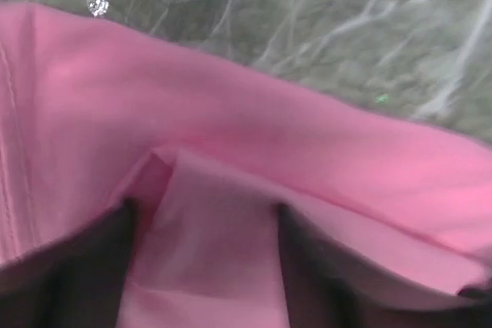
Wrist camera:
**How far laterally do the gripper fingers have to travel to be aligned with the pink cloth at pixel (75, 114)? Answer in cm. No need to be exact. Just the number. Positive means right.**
-4

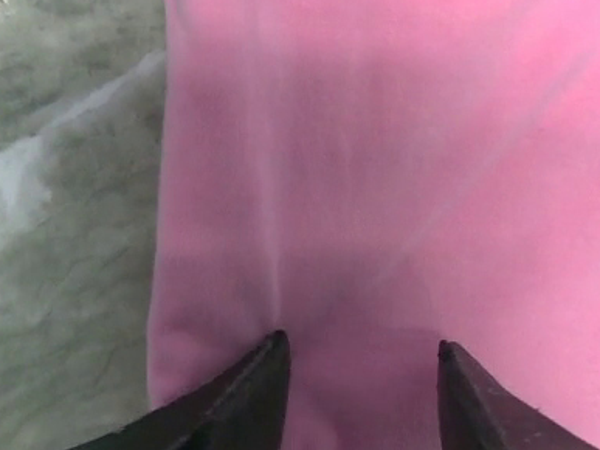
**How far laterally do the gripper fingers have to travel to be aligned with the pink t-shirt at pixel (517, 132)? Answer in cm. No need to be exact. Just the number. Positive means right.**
4

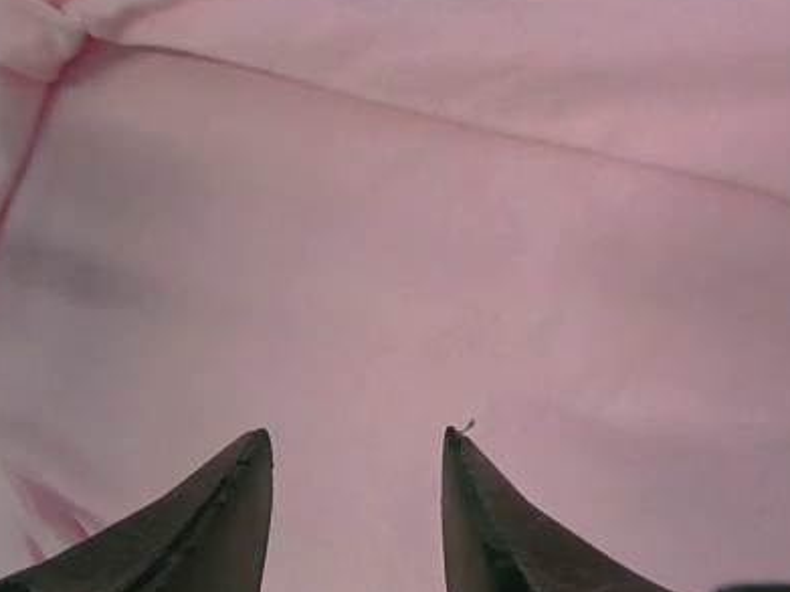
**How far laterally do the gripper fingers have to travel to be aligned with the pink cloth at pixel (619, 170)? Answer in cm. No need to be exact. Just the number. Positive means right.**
7

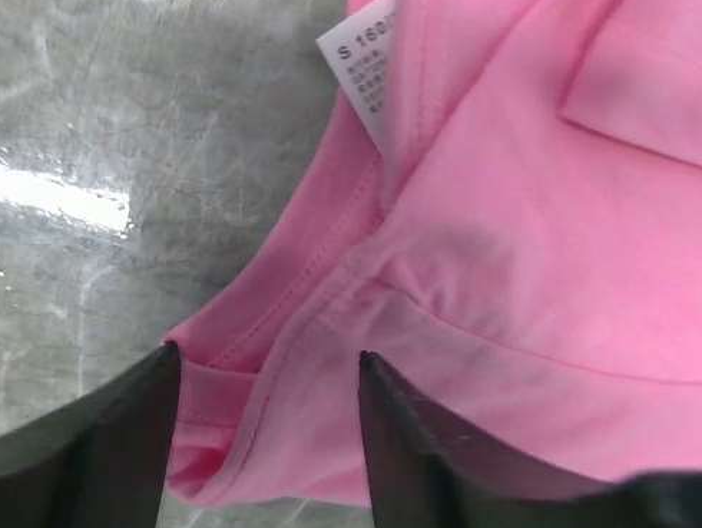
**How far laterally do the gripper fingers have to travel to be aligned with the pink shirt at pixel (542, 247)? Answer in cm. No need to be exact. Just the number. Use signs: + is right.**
7

